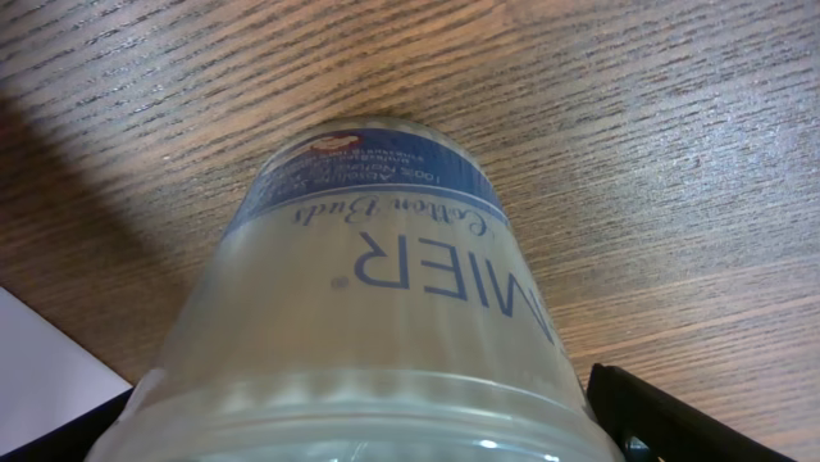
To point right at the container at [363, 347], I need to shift 0.5 cm left and 3.5 cm up.
